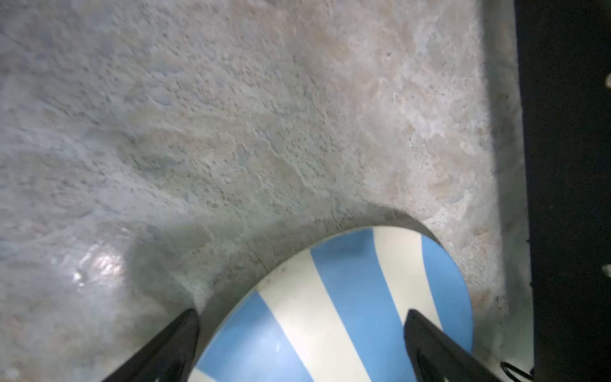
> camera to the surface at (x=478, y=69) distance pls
142 mm
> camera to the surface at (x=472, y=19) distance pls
134 mm
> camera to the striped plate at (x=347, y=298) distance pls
118 mm
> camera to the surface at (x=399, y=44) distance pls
117 mm
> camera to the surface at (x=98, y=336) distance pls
84 mm
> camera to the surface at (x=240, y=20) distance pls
88 mm
